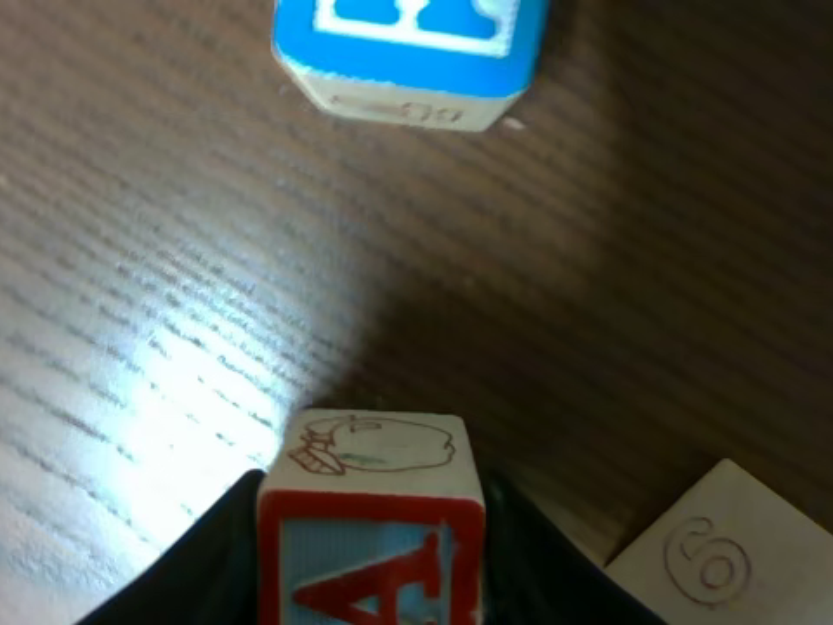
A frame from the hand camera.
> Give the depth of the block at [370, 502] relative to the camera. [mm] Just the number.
71
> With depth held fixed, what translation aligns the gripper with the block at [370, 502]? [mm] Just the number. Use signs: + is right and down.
(1, -19)
